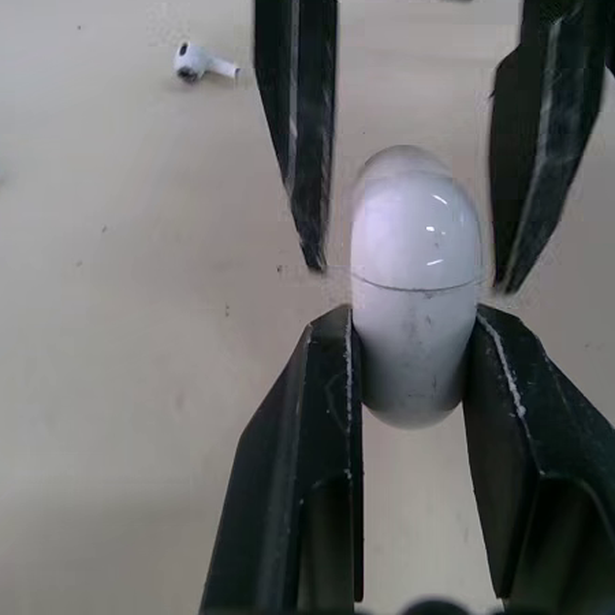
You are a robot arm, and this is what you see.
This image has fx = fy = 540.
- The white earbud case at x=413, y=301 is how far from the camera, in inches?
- 2.9 in from the camera.
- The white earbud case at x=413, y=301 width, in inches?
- 0.8 in
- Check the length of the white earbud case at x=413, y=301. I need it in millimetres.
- I'd guess 44 mm.
